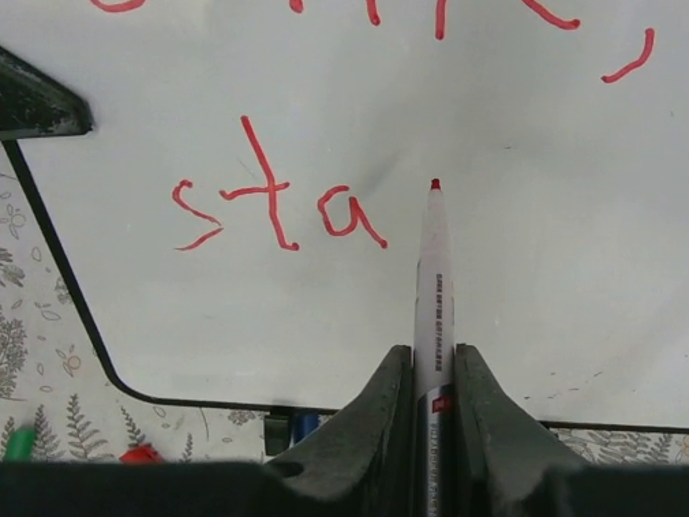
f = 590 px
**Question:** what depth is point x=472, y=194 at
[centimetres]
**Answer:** 23.1 cm

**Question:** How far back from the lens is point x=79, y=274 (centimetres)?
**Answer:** 28.5 cm

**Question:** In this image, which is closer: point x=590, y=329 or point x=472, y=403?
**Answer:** point x=472, y=403

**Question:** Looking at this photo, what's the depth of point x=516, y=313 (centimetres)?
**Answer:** 27.3 cm

